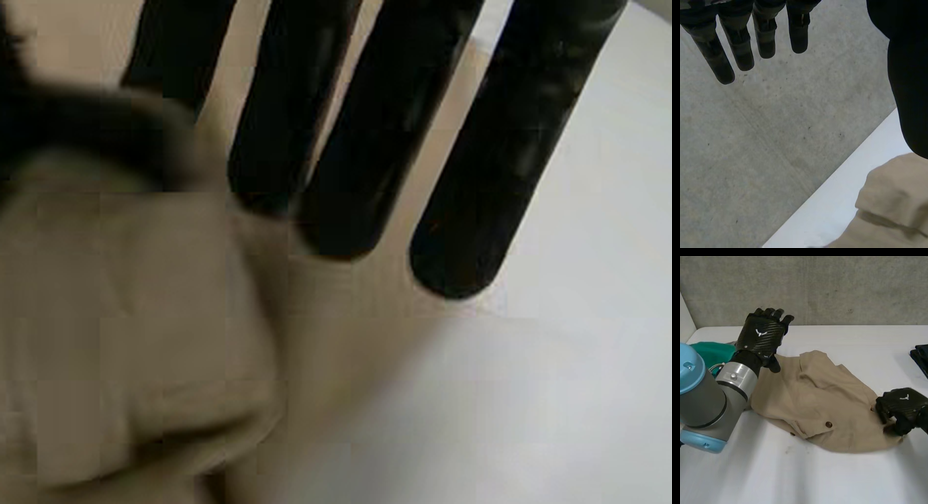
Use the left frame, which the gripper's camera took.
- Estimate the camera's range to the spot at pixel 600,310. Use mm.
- 292 millimetres, roughly.
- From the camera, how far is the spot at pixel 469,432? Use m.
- Looks like 0.222 metres.
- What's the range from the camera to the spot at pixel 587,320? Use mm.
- Somewhere near 284 millimetres.
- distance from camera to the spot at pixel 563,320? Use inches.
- Roughly 11.0 inches from the viewpoint.
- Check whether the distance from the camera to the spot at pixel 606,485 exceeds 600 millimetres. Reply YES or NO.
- NO
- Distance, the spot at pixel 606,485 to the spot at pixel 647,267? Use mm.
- approx 127 millimetres
